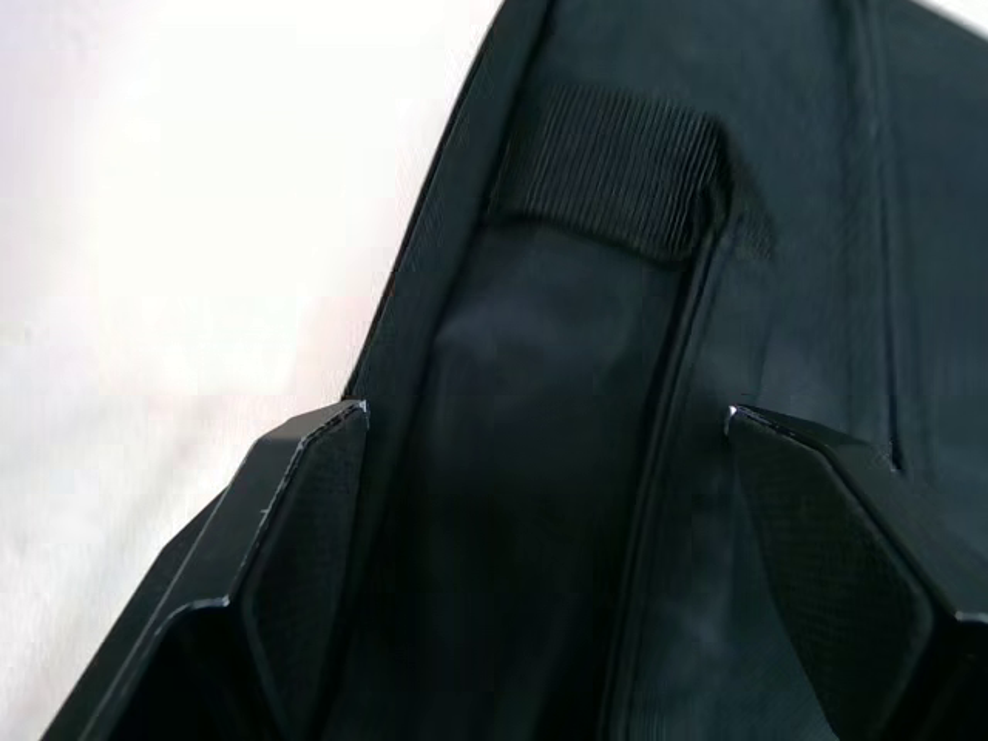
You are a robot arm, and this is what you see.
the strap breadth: 40 mm
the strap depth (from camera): 114 mm
